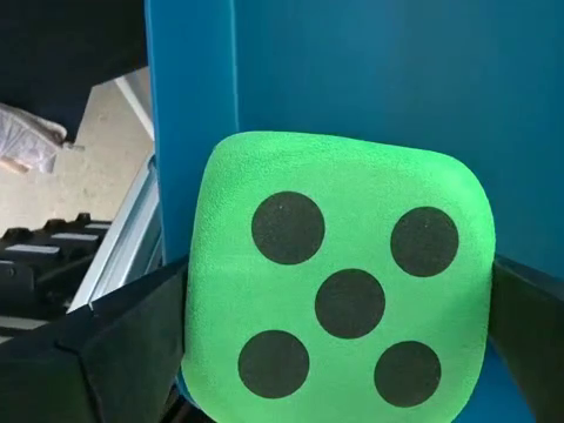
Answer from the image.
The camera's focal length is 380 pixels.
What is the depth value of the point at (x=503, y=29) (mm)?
167 mm

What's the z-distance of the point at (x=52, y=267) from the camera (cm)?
29.0 cm

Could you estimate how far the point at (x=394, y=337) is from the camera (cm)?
9.0 cm

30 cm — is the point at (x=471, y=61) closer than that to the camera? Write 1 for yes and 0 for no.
1

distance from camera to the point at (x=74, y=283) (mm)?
285 mm

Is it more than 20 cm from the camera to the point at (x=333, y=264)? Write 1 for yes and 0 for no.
0

